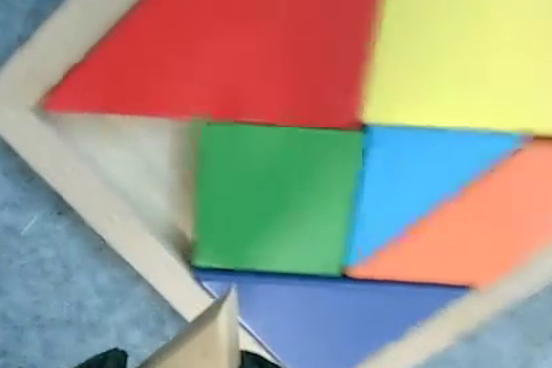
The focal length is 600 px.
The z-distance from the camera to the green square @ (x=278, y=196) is 13.5 centimetres.
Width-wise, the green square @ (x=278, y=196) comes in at 3.6 centimetres.
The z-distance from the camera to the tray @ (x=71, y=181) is 13.7 centimetres.
